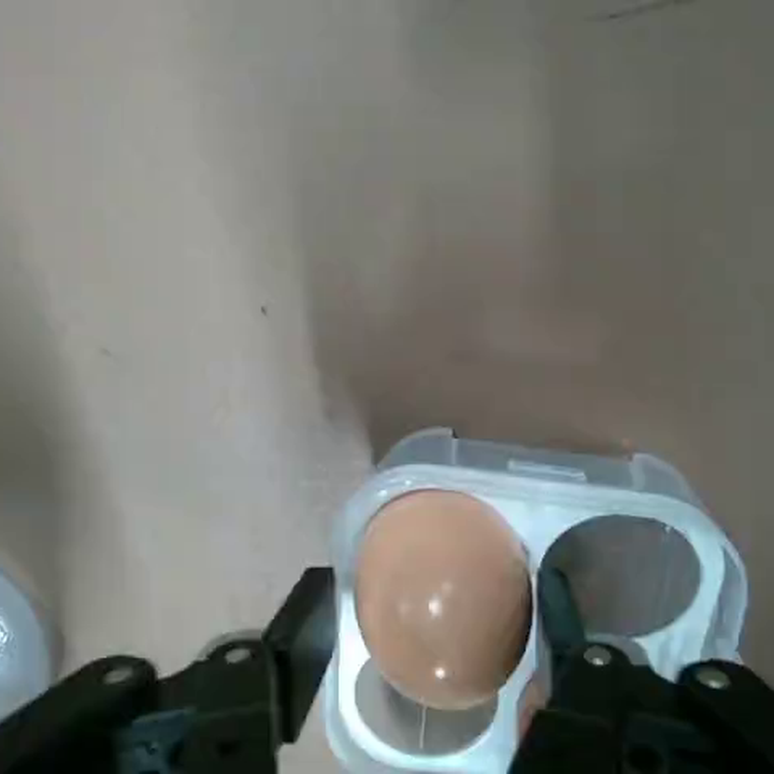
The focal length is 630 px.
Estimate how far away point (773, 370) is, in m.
0.170
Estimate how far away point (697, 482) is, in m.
0.182
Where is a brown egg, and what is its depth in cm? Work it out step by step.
Location: (441, 594)
Endpoints: (442, 491), (442, 710)
Span in the image = 710 - 491 = 219 px
Real span: about 4.8 cm
Distance from the camera = focal length * real span / span in the image = 630 * 4.8 / 219 = 13.8 cm
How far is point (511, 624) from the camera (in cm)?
14.0
